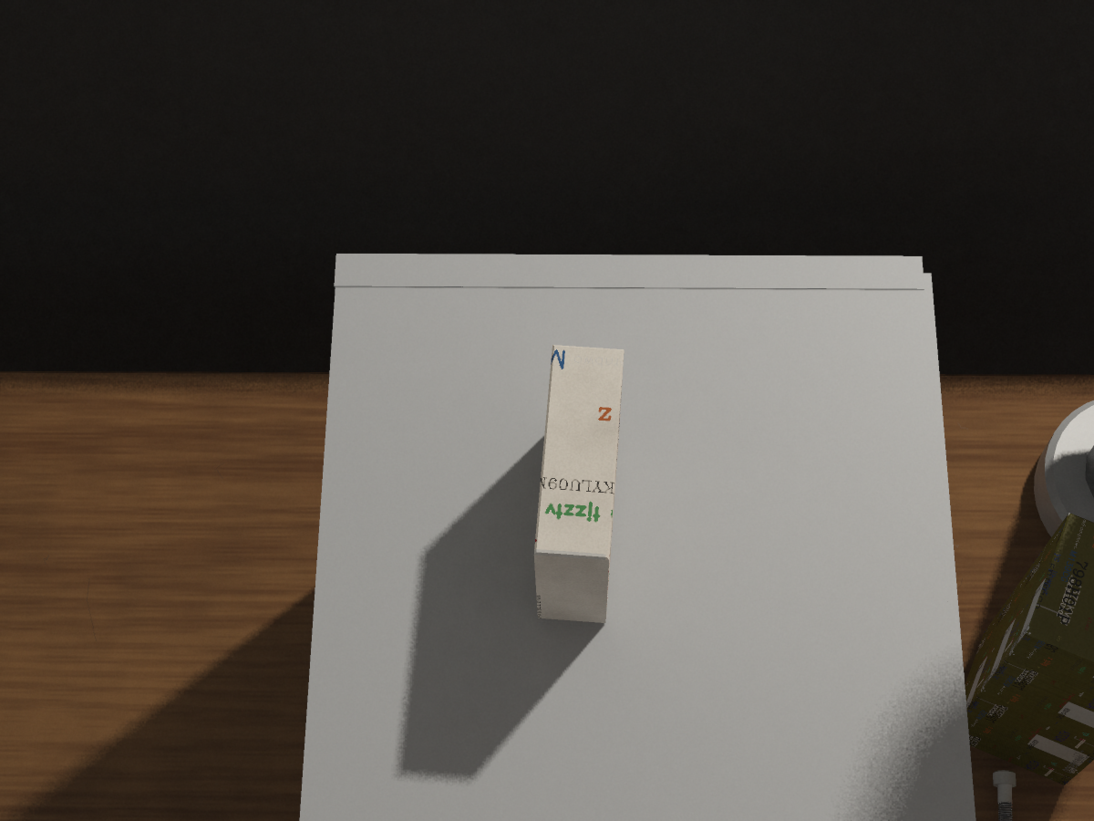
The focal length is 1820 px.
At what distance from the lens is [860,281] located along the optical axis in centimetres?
77.5

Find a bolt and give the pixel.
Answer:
(1005, 793)

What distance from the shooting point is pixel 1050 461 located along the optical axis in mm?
1063

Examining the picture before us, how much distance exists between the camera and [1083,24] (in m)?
0.989

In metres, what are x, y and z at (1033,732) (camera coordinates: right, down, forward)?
(0.258, 0.171, 0.964)

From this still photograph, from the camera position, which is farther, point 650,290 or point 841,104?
point 841,104

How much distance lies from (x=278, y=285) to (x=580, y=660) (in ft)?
2.072

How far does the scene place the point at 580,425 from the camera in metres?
0.666

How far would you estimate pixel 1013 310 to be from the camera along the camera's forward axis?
4.277ft

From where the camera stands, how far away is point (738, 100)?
106.1 centimetres

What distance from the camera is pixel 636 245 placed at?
4.008 feet

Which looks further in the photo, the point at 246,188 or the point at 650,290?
the point at 246,188

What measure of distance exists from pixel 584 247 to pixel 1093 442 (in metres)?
0.359

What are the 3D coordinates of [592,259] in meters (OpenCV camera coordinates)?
(0.019, -0.065, 0.781)

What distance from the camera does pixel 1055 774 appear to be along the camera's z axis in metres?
1.010

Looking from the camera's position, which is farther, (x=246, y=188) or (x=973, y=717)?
(x=246, y=188)

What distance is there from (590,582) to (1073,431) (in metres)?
0.498

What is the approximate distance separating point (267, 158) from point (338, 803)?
0.540 m
